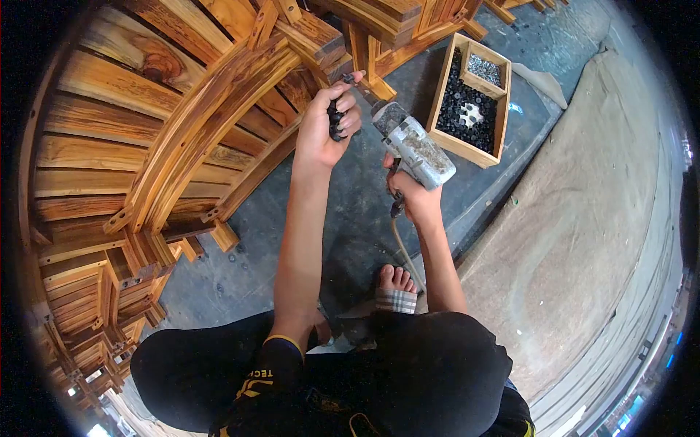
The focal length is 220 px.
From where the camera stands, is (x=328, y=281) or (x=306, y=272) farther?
(x=328, y=281)

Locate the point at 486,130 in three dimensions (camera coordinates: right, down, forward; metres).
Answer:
(0.356, -0.245, 0.493)

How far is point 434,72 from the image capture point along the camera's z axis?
1.724 feet

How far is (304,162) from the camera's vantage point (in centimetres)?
28.3

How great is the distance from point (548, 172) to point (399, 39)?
61.1 cm

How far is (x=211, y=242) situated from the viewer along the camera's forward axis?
590 millimetres

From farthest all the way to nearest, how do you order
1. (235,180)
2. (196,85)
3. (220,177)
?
1. (235,180)
2. (220,177)
3. (196,85)

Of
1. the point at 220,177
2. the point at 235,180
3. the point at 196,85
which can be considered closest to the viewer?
the point at 196,85

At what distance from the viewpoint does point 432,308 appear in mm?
380

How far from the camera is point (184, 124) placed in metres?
0.224

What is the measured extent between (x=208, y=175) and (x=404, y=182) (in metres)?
0.434

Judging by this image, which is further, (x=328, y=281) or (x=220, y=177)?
(x=328, y=281)

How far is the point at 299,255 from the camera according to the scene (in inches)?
12.24

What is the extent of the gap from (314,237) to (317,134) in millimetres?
145

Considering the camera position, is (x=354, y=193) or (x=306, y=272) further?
(x=354, y=193)

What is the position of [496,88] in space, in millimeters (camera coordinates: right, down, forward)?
(383, -360, 438)

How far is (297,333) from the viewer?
289 mm

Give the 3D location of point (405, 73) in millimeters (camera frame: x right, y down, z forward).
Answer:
(144, -417, 522)

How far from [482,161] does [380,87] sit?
319 mm

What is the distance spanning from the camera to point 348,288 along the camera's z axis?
22.86 inches

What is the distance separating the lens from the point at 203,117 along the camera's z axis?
9.06 inches

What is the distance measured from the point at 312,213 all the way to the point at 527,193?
0.603m

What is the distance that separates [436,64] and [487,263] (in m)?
0.612
